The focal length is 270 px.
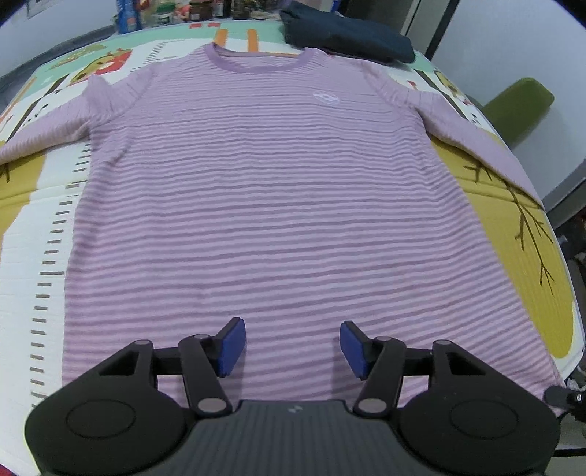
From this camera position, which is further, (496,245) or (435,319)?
(496,245)

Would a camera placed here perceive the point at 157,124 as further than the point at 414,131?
No

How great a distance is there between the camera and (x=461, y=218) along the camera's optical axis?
0.837 feet

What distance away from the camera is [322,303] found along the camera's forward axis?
20.0 cm

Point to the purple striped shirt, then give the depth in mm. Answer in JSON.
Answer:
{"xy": [271, 205], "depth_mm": 232}

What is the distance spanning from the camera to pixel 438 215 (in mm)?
258

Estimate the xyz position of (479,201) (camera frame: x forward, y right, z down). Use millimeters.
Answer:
(299, 248, -75)

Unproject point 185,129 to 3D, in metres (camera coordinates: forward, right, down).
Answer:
(0.262, -0.119, -0.142)

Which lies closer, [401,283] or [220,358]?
[220,358]

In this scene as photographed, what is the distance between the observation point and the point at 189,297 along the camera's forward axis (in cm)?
18.6

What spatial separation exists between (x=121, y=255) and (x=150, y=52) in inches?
19.72

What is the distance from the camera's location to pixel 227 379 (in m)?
0.164

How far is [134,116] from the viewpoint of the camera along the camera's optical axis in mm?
264

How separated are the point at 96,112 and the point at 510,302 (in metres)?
0.551

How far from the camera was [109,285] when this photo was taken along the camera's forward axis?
0.582ft

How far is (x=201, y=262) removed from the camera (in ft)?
0.653

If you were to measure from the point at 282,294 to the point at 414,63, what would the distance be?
702mm

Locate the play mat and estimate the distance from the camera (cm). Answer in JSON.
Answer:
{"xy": [513, 234], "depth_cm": 28.8}

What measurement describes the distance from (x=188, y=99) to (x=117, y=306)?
0.262 m
